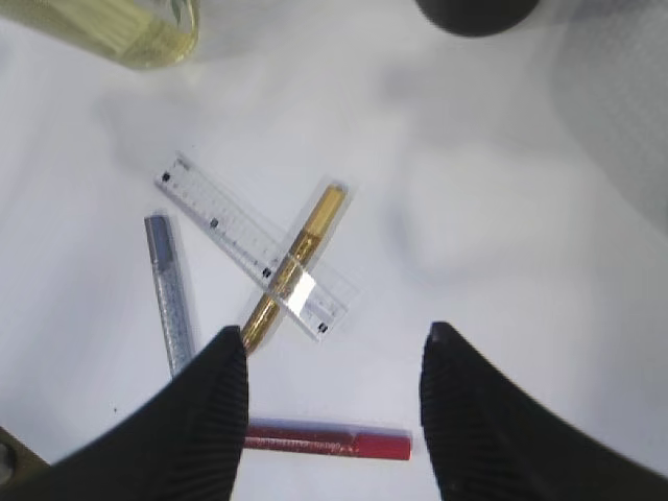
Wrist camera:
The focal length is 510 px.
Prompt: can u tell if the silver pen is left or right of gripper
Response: left

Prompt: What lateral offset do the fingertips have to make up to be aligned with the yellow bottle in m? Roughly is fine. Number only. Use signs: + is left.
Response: 0.11

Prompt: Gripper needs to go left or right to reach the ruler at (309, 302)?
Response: left

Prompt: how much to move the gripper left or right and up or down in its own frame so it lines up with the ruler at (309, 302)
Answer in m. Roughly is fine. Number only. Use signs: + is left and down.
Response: [0.01, 0.10]

